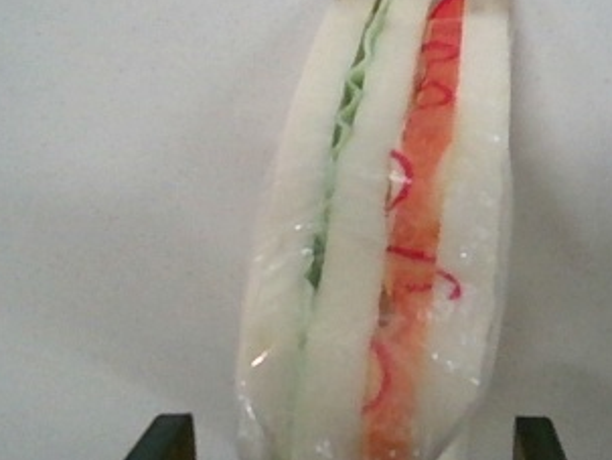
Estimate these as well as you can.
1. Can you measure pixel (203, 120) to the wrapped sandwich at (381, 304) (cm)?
approx. 10.4 centimeters
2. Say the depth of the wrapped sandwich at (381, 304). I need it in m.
approx. 0.146 meters
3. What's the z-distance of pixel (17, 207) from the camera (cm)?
approx. 25.3 centimeters
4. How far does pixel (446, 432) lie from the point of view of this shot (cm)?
approx. 13.9 centimeters
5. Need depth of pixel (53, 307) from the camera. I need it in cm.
approx. 25.8 centimeters
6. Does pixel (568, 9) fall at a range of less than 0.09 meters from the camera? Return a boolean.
false
